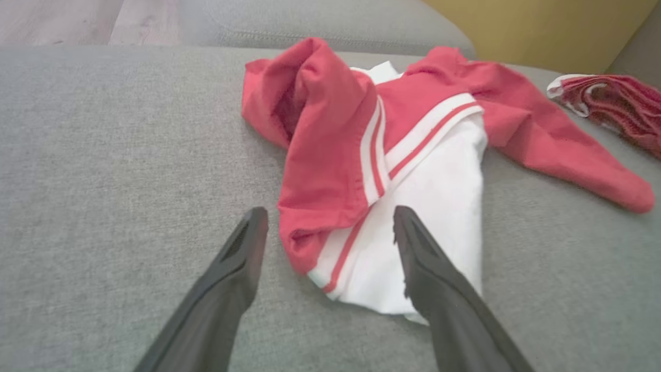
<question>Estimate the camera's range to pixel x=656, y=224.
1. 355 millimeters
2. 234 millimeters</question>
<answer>2</answer>
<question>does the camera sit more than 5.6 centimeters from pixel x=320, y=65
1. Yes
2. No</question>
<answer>1</answer>
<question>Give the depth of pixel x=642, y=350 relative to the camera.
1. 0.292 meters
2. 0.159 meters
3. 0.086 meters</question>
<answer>2</answer>
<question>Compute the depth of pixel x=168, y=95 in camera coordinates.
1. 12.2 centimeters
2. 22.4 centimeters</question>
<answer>2</answer>
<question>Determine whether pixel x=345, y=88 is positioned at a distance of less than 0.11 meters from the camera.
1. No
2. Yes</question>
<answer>1</answer>
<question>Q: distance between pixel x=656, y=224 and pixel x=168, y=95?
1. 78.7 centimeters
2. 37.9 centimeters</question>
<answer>2</answer>
